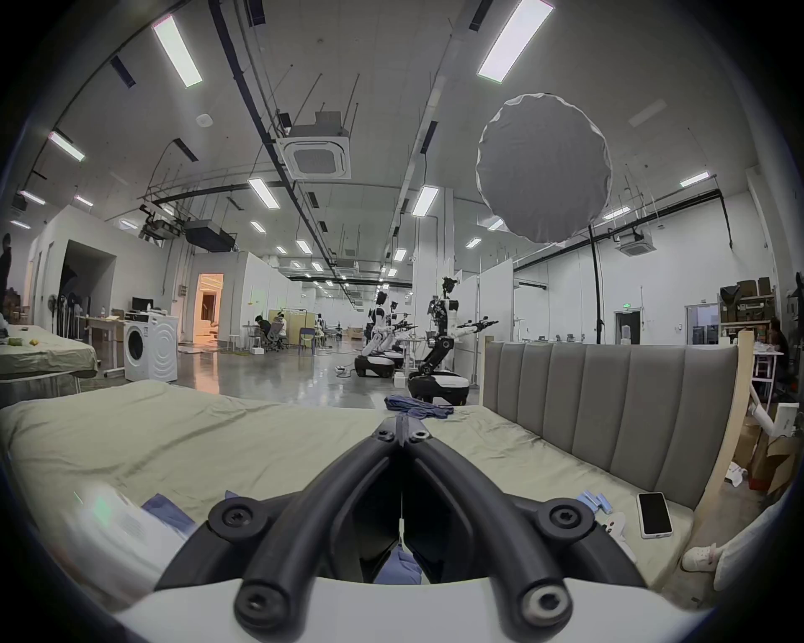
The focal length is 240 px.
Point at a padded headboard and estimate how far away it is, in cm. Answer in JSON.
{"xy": [559, 385], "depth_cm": 67.5}
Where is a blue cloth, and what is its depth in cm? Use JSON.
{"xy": [420, 409], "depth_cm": 106.7}
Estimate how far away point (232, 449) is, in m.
0.52
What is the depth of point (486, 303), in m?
3.40
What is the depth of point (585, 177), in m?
0.75
